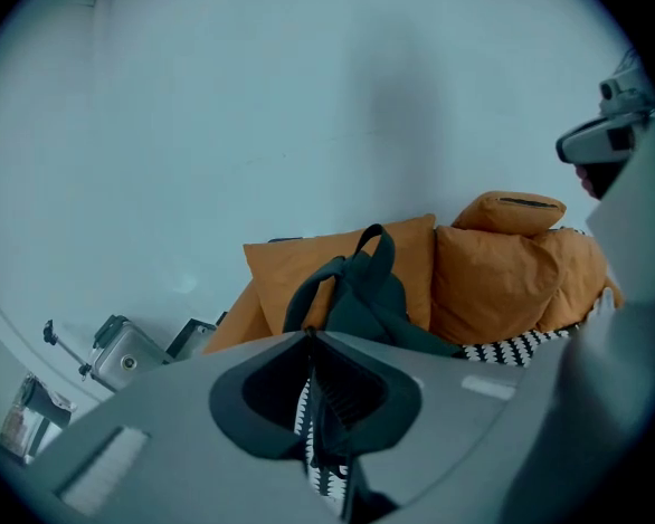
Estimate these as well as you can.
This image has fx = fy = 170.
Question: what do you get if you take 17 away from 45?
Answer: 45 minus 17 is 28.

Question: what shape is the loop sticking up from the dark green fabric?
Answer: it's a curved arch, like an upside-down u.

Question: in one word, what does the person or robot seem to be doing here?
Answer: tidying

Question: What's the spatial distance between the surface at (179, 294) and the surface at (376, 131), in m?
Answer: around 1.416 m

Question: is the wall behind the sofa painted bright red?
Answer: no, the wall is a pale bluish white.

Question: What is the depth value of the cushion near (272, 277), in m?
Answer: around 0.451 m

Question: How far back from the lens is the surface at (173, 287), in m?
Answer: around 0.894 m

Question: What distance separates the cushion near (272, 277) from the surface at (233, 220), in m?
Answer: around 0.328 m

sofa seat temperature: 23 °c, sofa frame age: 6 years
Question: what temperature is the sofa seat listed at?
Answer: the sofa seat is listed at 23 °c.

